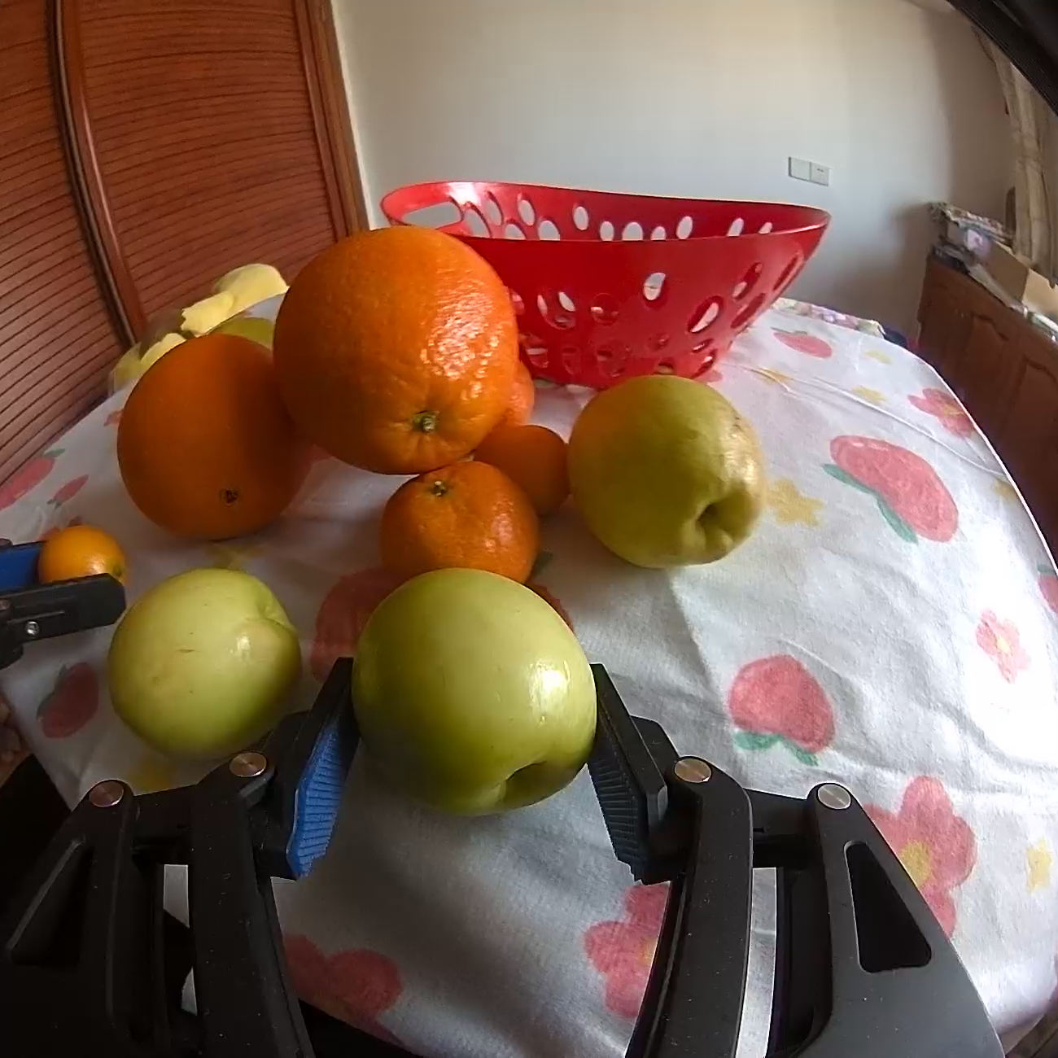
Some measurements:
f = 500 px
Q: From this photo, how wide is the green apple at [470, 684]?
A: 4.7 centimeters
Q: I want the one farther from the camera, the green apple at [470, 684] or the mandarin at [398, 328].
A: The mandarin
